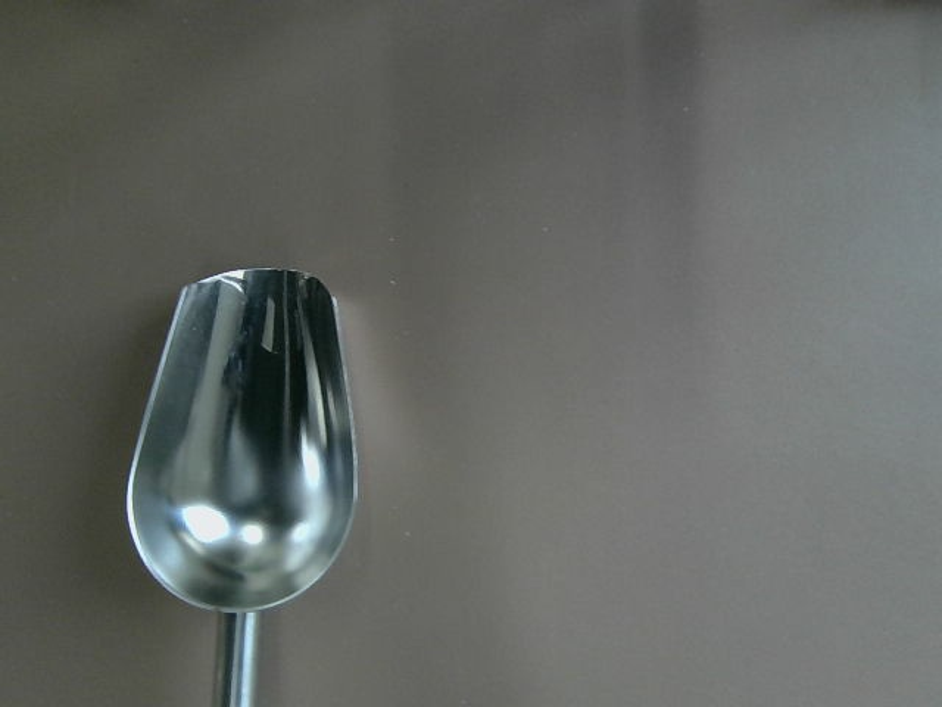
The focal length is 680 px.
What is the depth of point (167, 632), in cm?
33.4
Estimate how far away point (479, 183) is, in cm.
31.3
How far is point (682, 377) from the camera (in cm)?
31.1
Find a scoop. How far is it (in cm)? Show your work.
Position in the image: (243, 458)
Edges: (132, 459), (353, 511)
Apparent span = √((353 - 132)² + (511 - 459)²) = 227 px
Physical span ≈ 10.0 cm
Depth = focal length × physical span / apparent span = 680 × 10.0 / 227 = 30.0 cm
